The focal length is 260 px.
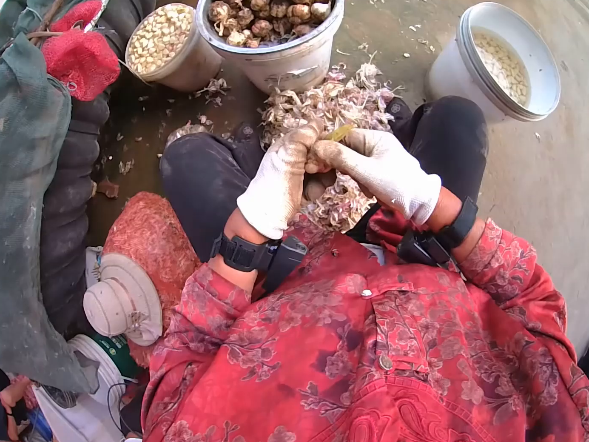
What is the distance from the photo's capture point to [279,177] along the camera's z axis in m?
0.26

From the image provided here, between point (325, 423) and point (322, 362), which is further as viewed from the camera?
point (322, 362)

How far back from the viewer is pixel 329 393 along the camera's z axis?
160 mm

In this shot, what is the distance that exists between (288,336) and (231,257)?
0.11 meters

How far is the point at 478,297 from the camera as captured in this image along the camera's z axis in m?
0.23

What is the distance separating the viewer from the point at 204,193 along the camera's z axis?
0.36 m

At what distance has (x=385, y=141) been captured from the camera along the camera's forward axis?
247mm

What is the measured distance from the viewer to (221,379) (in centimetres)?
18.2

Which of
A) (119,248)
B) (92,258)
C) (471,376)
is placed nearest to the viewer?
(471,376)

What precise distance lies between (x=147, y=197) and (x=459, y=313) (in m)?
0.88

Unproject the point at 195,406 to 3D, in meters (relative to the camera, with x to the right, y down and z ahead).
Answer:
(-0.078, 0.142, 0.154)

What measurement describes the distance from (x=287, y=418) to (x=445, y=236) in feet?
0.74

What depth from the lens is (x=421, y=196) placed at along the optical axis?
0.24 meters

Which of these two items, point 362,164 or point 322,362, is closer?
point 322,362

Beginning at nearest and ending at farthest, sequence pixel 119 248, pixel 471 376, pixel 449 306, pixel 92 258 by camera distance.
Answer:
pixel 471 376
pixel 449 306
pixel 119 248
pixel 92 258

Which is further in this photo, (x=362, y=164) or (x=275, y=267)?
(x=275, y=267)

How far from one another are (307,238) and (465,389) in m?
0.32

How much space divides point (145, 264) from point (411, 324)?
2.315 ft

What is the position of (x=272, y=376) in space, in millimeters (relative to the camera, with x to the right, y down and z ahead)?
(-19, 129, 189)

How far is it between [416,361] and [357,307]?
0.08 metres

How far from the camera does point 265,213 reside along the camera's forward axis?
0.27 meters

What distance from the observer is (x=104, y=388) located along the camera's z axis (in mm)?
580

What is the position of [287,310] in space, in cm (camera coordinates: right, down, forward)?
(-0.7, 8.6, 24.2)
